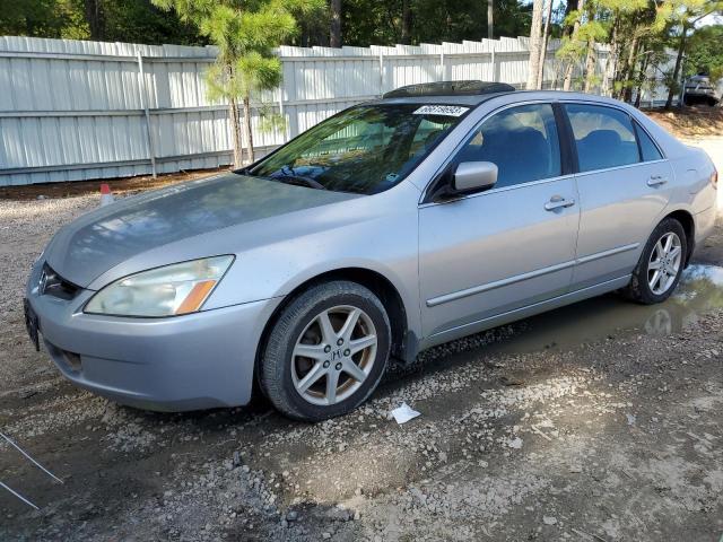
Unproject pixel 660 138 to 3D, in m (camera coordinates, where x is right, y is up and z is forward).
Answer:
(2.30, 1.02, 5.00)

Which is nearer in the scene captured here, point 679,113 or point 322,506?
point 322,506

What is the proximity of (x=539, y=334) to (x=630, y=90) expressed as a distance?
16.7 metres

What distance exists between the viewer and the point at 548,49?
61.0 ft

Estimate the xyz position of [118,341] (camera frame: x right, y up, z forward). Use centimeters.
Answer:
(-108, -31, 287)

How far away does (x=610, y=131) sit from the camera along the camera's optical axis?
468 cm

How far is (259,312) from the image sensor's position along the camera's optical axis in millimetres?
2982

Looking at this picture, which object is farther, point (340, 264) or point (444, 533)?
point (340, 264)

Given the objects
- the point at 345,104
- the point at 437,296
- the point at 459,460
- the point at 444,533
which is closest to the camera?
the point at 444,533

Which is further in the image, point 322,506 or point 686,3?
point 686,3

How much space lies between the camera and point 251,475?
2.94m

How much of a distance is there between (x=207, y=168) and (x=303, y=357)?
416 inches

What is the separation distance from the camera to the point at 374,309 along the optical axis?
339cm

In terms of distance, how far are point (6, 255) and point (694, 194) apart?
650cm

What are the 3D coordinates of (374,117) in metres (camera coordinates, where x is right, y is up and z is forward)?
(0.09, 1.02, 4.33)

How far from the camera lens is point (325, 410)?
11.0 feet

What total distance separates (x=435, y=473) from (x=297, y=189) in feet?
5.77

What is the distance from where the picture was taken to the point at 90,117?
11.4 metres

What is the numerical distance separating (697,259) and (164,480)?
19.1ft

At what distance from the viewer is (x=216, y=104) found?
12883 mm

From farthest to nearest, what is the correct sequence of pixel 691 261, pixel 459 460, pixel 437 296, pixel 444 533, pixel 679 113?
pixel 679 113 → pixel 691 261 → pixel 437 296 → pixel 459 460 → pixel 444 533

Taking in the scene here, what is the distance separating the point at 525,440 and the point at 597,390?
0.80 metres

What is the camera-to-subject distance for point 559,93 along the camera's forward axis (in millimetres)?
4488
